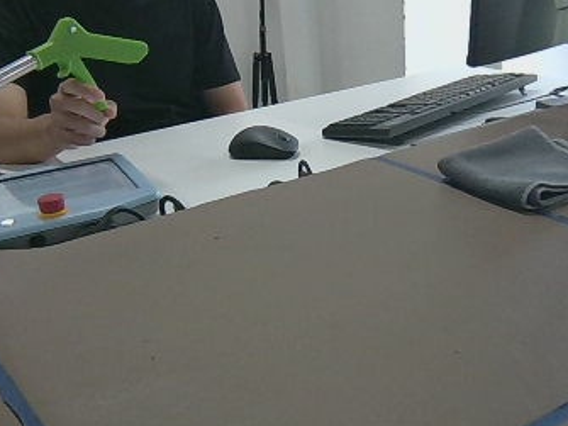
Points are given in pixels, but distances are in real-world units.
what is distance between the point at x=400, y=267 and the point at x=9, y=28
1097 millimetres.
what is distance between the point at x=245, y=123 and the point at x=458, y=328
993 millimetres.
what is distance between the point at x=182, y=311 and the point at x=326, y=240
136 millimetres.
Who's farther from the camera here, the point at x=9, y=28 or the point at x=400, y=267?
The point at x=9, y=28.
